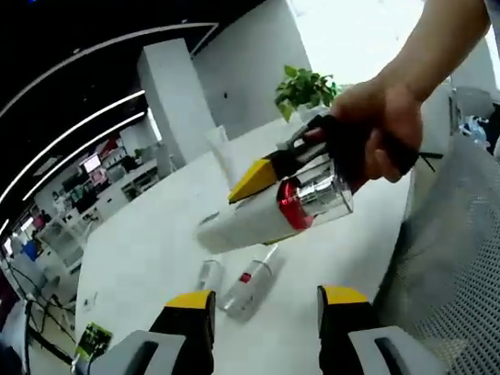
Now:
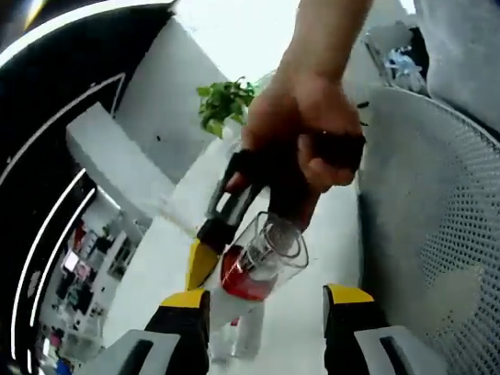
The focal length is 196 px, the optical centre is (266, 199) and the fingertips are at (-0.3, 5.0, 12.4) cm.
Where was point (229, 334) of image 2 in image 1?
[233, 285]
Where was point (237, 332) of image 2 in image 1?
[242, 289]
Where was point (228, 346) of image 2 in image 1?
[226, 299]
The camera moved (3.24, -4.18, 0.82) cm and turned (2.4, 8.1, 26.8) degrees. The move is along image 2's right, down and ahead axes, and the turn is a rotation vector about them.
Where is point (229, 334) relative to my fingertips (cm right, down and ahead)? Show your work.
Same point in image 1: (233, 285)
Lens distortion: too large to triangulate
Depth by eye ≈ 20.7 cm
Right of the camera ≈ -4.8 cm
Down from the camera ≈ 17.4 cm
From the fingertips = (right, down, depth) - fingertips = (-4.8, 17.4, 20.7) - (-0.3, 5.0, 12.4) = (-4.5, 12.4, 8.3) cm
Would closing now pinch that exact spot? no
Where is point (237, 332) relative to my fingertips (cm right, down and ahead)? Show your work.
Same point in image 1: (242, 289)
Lens distortion: too large to triangulate
Depth by eye ≈ 20.3 cm
Right of the camera ≈ -3.6 cm
Down from the camera ≈ 16.6 cm
From the fingertips = (right, down, depth) - fingertips = (-3.6, 16.6, 20.3) - (-0.3, 5.0, 12.4) = (-3.3, 11.6, 7.9) cm
Would closing now pinch that exact spot? no
